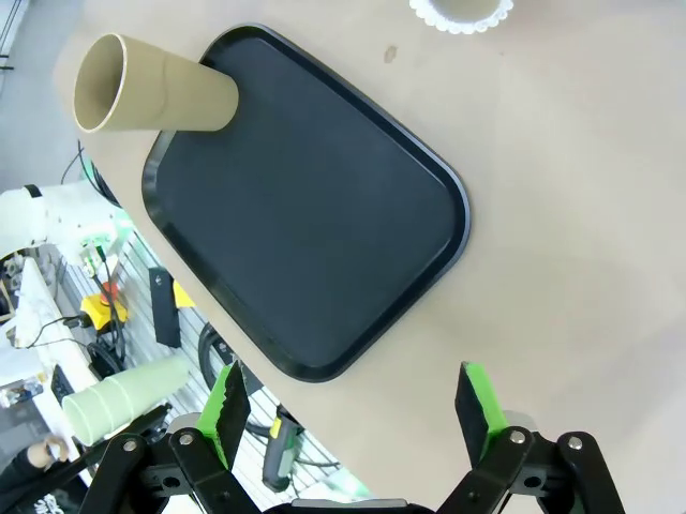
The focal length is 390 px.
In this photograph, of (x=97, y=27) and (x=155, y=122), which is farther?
(x=97, y=27)

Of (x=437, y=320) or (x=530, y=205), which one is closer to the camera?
(x=530, y=205)

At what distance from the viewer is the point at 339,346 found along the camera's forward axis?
0.377 metres

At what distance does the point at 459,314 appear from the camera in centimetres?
32.8

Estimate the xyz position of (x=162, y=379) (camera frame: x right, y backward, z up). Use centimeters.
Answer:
(-32.7, -62.9, -19.5)

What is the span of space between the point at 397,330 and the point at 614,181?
233 mm

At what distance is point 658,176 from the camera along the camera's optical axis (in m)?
0.237

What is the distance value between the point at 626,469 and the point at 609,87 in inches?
14.21

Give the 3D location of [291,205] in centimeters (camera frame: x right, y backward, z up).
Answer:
(-5.2, -36.8, 6.3)

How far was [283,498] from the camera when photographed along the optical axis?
2.181 ft

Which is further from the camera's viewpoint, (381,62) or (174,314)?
(174,314)

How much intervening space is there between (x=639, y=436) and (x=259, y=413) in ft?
1.871

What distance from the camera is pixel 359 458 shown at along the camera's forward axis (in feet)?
1.312

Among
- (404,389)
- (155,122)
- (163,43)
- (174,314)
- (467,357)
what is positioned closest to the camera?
(155,122)

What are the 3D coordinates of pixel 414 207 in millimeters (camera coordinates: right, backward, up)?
(58, -321, 54)

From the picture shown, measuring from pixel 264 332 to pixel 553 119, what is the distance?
0.348m

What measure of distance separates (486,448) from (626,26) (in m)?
0.345

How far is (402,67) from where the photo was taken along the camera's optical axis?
0.304m

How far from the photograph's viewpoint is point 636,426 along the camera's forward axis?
27.6 centimetres

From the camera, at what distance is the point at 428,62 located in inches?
11.58

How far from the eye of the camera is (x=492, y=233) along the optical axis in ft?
0.998

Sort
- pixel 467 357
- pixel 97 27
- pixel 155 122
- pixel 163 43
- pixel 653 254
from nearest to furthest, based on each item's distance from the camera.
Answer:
pixel 653 254, pixel 155 122, pixel 467 357, pixel 163 43, pixel 97 27

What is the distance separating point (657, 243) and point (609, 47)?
0.550 feet
